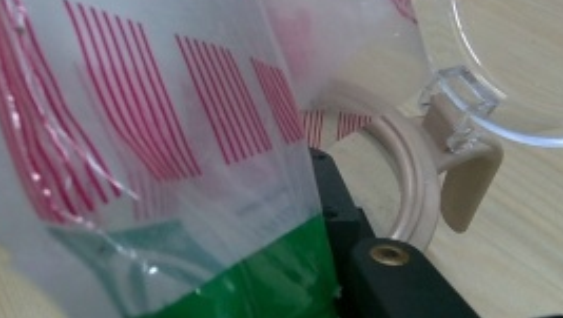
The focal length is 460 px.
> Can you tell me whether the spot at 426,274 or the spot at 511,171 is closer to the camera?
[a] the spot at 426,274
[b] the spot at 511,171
[a] the spot at 426,274
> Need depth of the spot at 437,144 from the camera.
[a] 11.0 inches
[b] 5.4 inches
[b] 5.4 inches
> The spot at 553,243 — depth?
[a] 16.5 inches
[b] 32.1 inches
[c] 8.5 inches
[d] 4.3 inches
[c] 8.5 inches
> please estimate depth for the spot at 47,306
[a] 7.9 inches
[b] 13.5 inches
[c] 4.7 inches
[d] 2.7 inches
[a] 7.9 inches
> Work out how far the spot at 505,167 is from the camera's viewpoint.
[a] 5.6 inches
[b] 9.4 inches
[b] 9.4 inches
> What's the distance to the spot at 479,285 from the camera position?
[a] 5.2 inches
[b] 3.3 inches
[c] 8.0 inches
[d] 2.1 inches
[c] 8.0 inches
